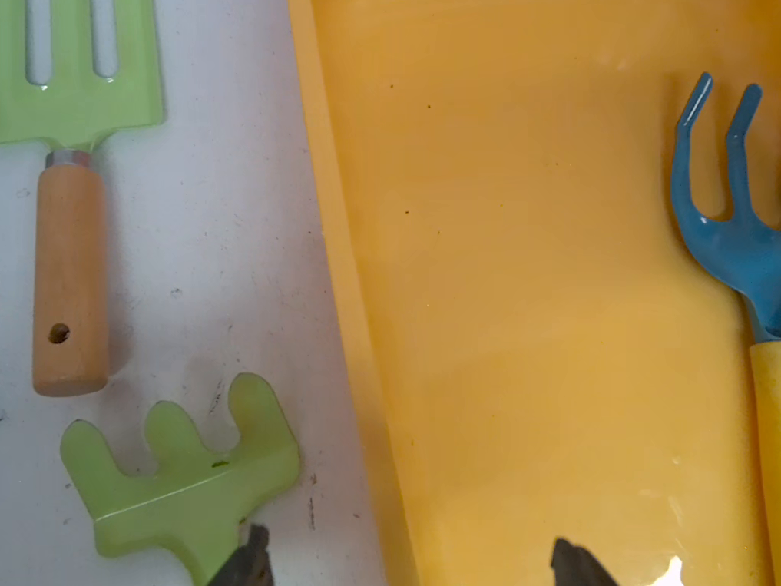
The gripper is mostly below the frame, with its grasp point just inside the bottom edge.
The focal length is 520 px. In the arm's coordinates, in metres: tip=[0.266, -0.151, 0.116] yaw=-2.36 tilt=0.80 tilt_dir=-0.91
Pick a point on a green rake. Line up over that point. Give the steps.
Green rake: pixel (187, 478)
Where the gripper would land: (387, 546)
Error right in the picture ≈ -0.067 m
Error up in the picture ≈ 0.015 m
Picture right, in the arm's axes = (cos(yaw), sin(yaw)) = (cos(-2.36), sin(-2.36)) = (-0.710, -0.704)
Picture up, in the arm's axes = (-sin(yaw), cos(yaw)) = (0.704, -0.710)
Move = error right × picture right + error up × picture up = -0.067 × (-0.710, -0.704) + 0.015 × (0.704, -0.710) = (0.058, 0.037) m
Goal = tip + move = (0.266, -0.151) + (0.058, 0.037) = (0.324, -0.114) m
Distance to move = √(0.058² + 0.037²) = 0.069 m
Lined up before the move (within 0.02 m)? 0.069 ≥ 0.02, so no
